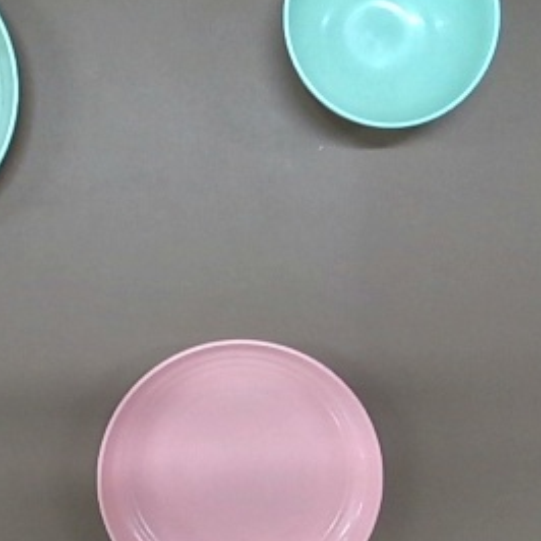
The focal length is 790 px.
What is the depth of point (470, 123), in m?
0.54
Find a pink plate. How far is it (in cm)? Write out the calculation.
Location: (241, 466)
Edges: (98, 477), (381, 477)
Apparent size = 381 - 98 = 283 px
True size ~ 19.7 cm
Depth = focal length * true size / apparent size = 790 * 19.7 / 283 = 55.0 cm
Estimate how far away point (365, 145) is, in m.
0.55
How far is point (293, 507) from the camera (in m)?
0.57
